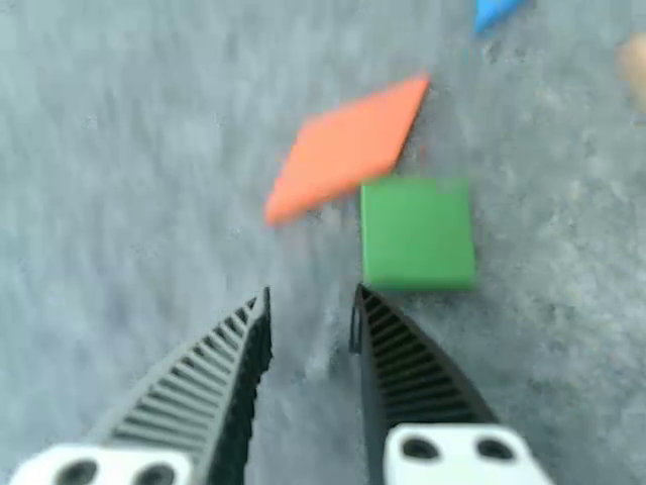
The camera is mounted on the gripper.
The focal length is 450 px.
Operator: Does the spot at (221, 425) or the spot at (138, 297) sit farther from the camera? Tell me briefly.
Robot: The spot at (138, 297), by depth.
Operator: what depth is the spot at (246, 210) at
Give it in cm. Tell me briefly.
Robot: About 16.0cm from the camera.
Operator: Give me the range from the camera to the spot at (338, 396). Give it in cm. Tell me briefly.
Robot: The spot at (338, 396) sits about 14.5cm away.
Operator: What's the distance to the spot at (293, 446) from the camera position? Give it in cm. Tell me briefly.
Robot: 14.2cm from the camera.
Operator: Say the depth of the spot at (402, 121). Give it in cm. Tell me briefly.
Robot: Close to 15.9cm.
